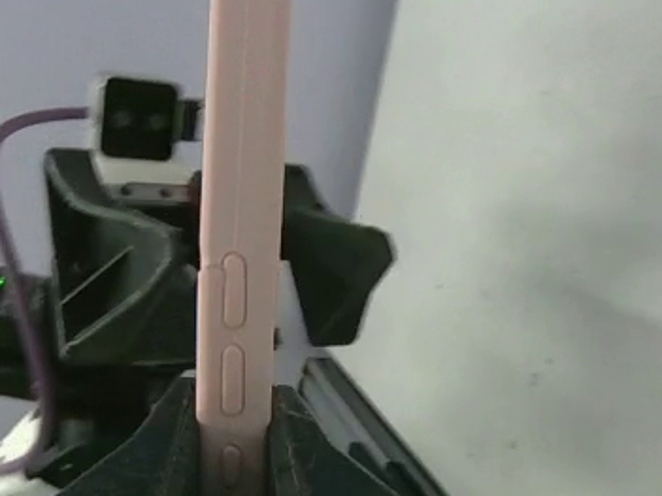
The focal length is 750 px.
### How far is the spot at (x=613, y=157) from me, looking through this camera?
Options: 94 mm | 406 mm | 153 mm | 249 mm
406 mm

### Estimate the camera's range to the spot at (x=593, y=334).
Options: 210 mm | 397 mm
397 mm

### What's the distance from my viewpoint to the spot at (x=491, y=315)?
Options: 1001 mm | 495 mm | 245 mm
495 mm

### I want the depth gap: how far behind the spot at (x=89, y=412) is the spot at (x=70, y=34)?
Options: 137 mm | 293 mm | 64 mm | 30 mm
293 mm

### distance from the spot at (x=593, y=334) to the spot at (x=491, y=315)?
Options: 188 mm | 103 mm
103 mm

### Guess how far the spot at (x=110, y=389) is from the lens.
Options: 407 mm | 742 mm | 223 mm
407 mm

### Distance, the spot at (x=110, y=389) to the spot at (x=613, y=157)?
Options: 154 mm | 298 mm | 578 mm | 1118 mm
298 mm

